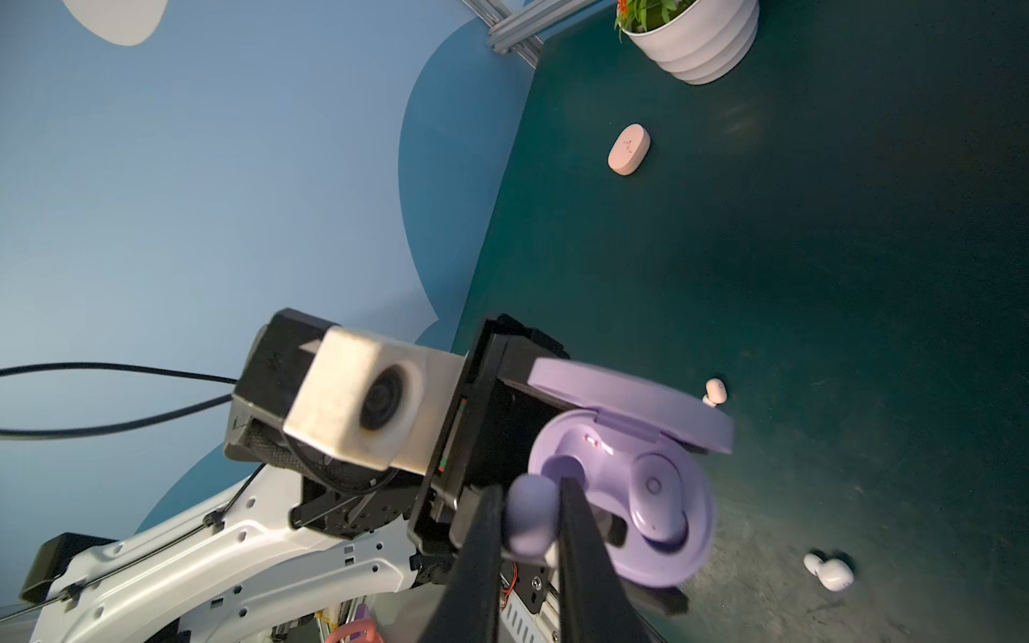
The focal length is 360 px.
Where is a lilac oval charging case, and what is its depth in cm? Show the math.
Location: (602, 451)
Opposite edges: (530, 456), (710, 496)
Apparent size = sqrt((710 - 530)^2 + (496 - 456)^2) = 184 px
Real size: about 5.5 cm
Depth = focal length * real size / apparent size = 360 * 5.5 / 184 = 10.8 cm
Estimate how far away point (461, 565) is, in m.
0.07
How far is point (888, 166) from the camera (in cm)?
29.5
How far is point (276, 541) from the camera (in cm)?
25.2
